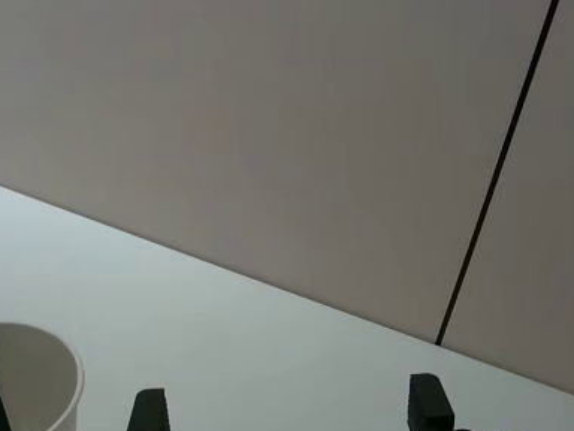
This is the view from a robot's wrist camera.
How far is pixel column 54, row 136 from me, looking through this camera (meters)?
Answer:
0.57 m
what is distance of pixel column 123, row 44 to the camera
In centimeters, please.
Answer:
49 cm
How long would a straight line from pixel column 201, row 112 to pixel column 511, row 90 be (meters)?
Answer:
0.24 m
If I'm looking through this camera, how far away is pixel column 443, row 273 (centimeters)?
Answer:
46 cm
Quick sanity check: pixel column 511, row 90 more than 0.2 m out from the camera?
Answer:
yes
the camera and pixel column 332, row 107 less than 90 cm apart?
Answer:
yes
